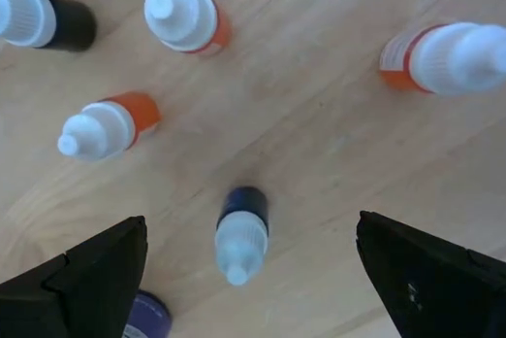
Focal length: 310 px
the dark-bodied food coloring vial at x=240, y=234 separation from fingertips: 1 centimeter
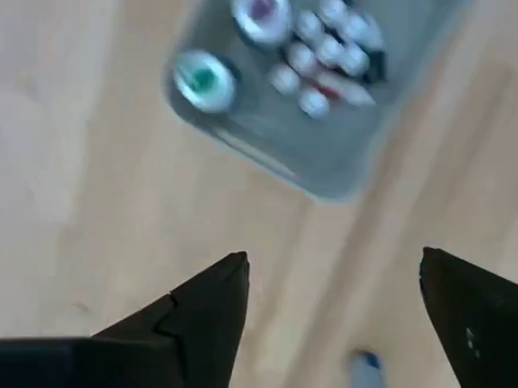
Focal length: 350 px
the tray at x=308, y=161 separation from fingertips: 19 centimeters
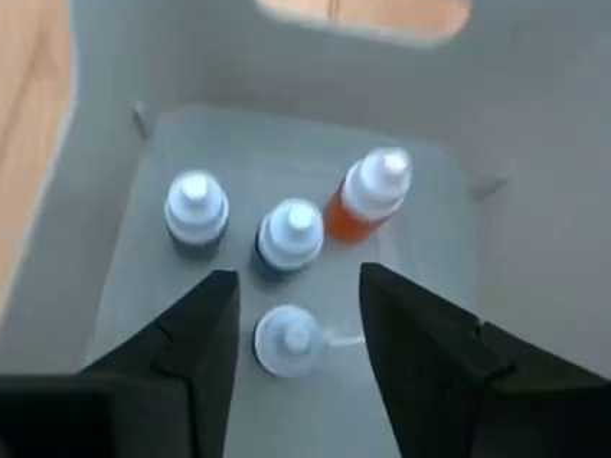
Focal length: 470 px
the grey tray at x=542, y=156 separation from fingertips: 8 centimeters
